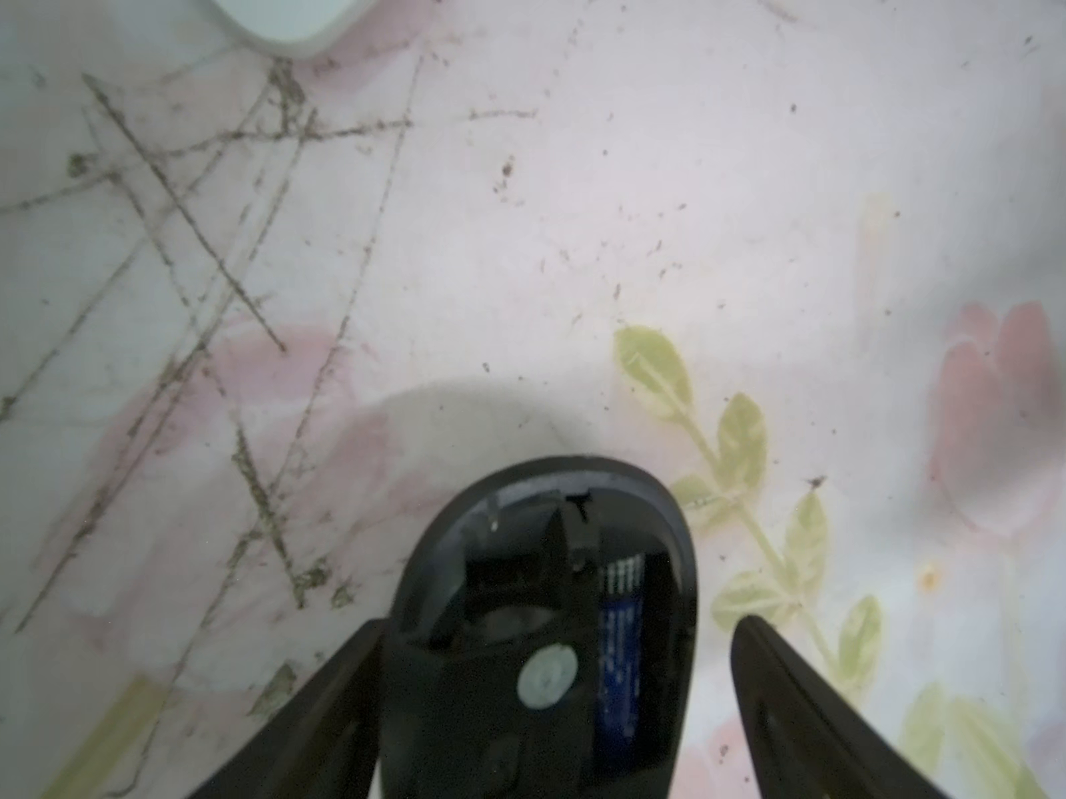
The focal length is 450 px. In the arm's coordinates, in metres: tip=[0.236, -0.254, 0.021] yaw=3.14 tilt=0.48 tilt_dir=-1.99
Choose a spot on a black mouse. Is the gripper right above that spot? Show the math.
Black mouse: pixel (541, 588)
Going straight down, the gripper lands at: (563, 643)
Offset right in the image ≈ -0.008 m
Offset up in the image ≈ 0.020 m
Image right, in the arm's axes = (cos(yaw), sin(yaw)) = (cos(3.14), sin(3.14)) = (-1.000, 0.002)
Image up, in the arm's axes = (-sin(yaw), cos(yaw)) = (-0.002, -1.000)
Move = offset right · image right + offset up · image up = -0.008 · (-1.000, 0.002) + 0.020 · (-0.002, -1.000) = (0.008, -0.020) m
Target = tip + move = (0.236, -0.254) + (0.008, -0.020) = (0.244, -0.274) m
Distance to move = √(0.008² + (-0.020)²) = 0.022 m
Lined up (within 0.02 m)? 0.022 ≥ 0.02, so no
